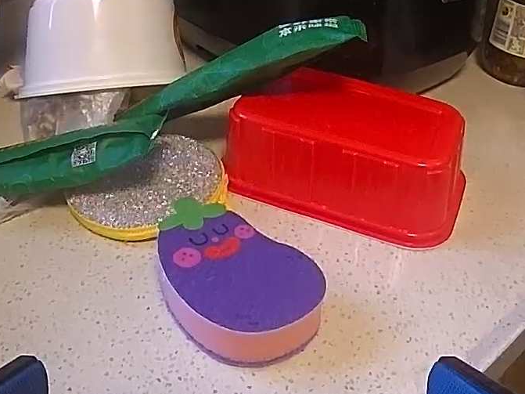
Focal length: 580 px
If the photo is cropped starting at the upper edge, would the round scrubber near <148, 186> be removed before the eggplant-shaped sponge near <239, 291>?
yes
To set a cup at the far right of the pair in the image, next to which object should it go, the round scrubber near <148, 186> or the eggplant-shaped sponge near <239, 291>?
the eggplant-shaped sponge
Going sideways from the right border of the picture to the eggplant-shaped sponge near <239, 291>, would the path cross the round scrubber near <148, 186>'s horizontal position?
no
If you swept your eyes down from the top edge of the picture, which of the eggplant-shaped sponge near <239, 291> or the round scrubber near <148, 186> would you come to first?
the round scrubber
